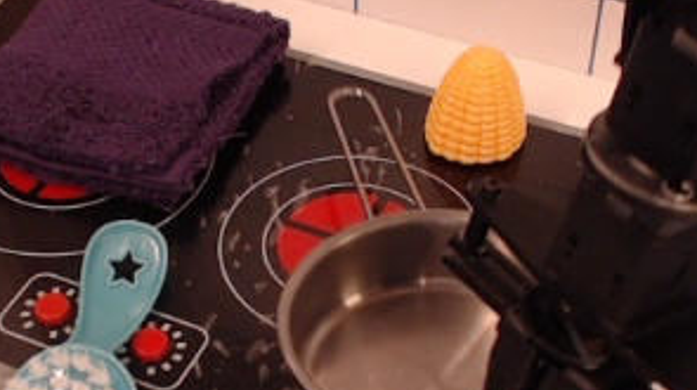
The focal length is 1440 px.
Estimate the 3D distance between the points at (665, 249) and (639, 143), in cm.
2.7
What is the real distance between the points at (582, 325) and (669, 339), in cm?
2.2
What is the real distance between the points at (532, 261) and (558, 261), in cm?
1.1
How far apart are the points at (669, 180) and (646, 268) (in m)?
0.024
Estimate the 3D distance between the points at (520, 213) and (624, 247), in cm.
4.8
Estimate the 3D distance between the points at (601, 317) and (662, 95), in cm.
6.2
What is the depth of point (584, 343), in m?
0.381
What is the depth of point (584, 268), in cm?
35.8
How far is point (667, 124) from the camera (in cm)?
32.6
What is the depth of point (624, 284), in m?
0.348
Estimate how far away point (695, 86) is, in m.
0.317
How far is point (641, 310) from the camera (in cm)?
35.6
